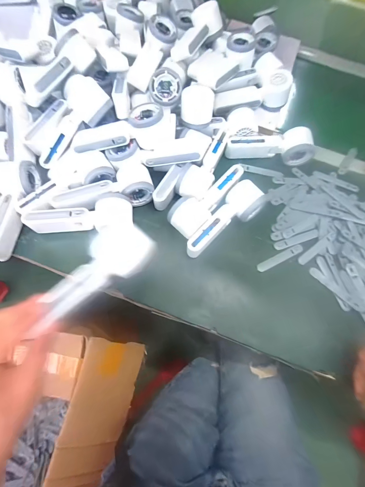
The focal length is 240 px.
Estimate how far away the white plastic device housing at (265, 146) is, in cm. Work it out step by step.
Edges: (225, 157), (314, 143)
Real size ≈ 17.8 cm
Size in pixels = √((314 - 225)² + (157 - 143)²) = 90 px
Distance = focal length × real size / size in pixels = 240 × 17.8 / 90 = 47.5 cm
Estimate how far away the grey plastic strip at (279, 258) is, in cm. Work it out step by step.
Edges: (257, 270), (302, 246)
Real size ≈ 8.9 cm
Size in pixels = √((302 - 257)² + (270 - 246)²) = 51 px
Distance = focal length × real size / size in pixels = 240 × 8.9 / 51 = 41.9 cm
